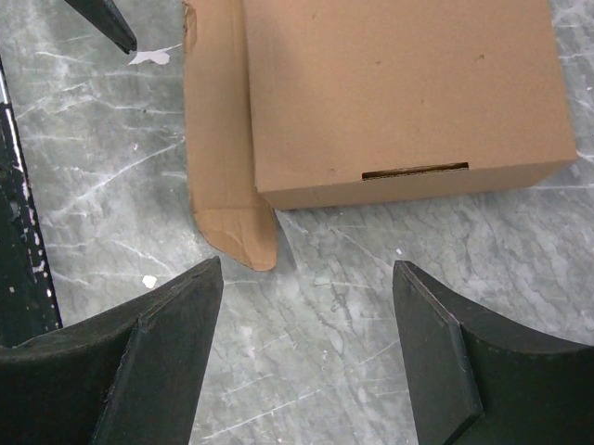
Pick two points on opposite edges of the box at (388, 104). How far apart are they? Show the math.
Actual span ≈ 24.2 cm
Edges: (187, 104), (566, 104)
Span in pixels = 566 - 187 = 379 px
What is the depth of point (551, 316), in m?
0.27
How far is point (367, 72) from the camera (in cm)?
23.6
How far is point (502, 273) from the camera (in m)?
0.28
